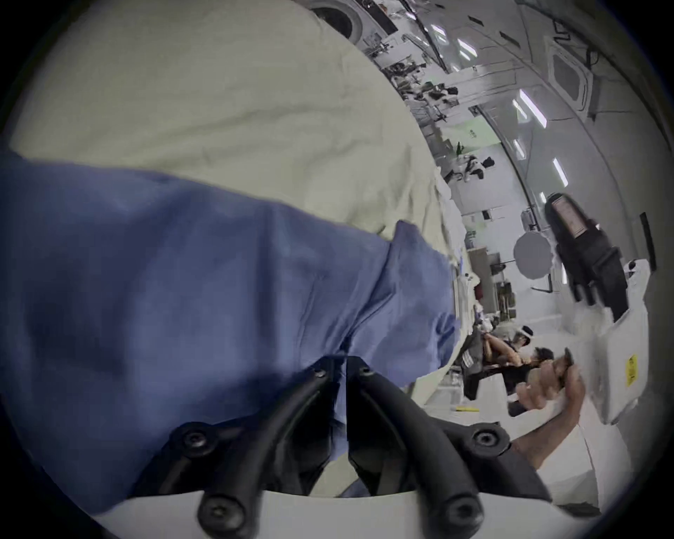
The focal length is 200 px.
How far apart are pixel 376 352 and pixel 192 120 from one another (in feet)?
0.65

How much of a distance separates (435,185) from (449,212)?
0.389 ft

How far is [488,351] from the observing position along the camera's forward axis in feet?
3.95

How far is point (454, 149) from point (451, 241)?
461.0 cm

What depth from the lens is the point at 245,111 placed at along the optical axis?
95mm

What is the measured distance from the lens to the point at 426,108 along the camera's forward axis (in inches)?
120.38

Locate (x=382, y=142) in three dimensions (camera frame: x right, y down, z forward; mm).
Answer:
(68, -193, 259)

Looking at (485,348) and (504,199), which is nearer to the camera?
(485,348)

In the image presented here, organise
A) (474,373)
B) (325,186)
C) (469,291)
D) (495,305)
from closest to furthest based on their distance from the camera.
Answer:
(325,186), (469,291), (474,373), (495,305)

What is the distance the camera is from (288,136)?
0.12 m

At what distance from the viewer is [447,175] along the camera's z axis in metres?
3.45

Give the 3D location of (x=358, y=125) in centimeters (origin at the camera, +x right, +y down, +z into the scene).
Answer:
(2.7, -18.3, 21.0)

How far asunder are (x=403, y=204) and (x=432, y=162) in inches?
23.99

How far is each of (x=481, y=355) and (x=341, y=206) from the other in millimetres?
1733

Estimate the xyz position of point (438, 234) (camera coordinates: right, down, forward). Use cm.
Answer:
(22.0, -7.6, 39.7)

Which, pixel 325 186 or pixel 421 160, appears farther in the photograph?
pixel 421 160

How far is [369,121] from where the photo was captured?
24.0cm

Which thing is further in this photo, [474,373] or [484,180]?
[484,180]

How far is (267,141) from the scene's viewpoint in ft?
0.36

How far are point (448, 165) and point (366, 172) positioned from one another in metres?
4.57

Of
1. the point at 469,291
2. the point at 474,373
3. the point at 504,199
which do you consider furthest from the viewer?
the point at 504,199

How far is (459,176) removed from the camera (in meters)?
3.25

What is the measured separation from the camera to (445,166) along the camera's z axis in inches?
139.56
